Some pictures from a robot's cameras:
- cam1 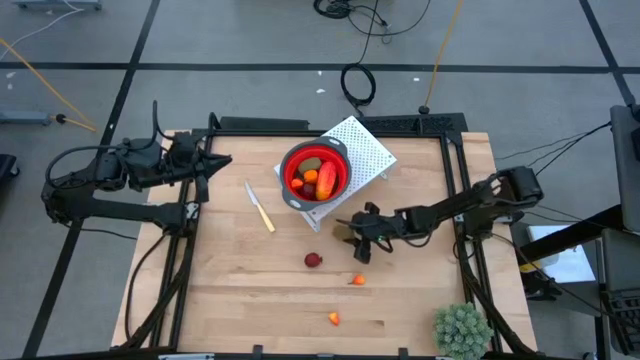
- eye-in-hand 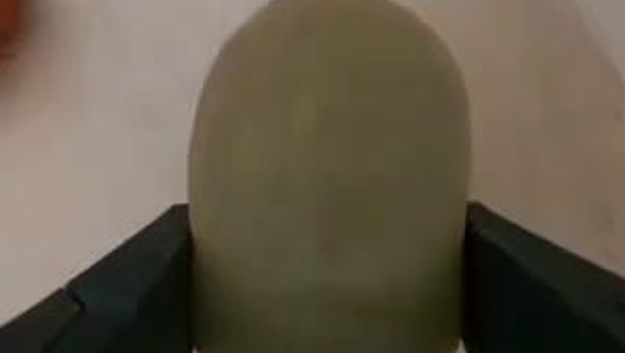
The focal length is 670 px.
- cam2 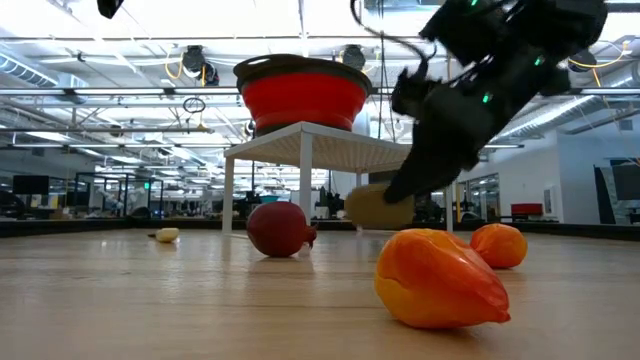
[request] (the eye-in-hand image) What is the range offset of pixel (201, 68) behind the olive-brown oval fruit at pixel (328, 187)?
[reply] 8.2 cm
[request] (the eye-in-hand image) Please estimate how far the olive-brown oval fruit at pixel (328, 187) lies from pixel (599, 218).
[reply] 8.9 cm
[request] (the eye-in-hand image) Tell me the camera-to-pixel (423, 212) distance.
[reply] 9.2 cm
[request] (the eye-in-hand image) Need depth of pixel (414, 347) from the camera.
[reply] 9.4 cm
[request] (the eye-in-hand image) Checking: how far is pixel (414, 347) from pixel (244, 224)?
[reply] 2.9 cm
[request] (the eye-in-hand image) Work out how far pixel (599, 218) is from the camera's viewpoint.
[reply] 15.3 cm
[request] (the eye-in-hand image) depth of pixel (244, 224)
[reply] 9.1 cm
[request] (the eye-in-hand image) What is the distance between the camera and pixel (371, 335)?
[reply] 9.2 cm
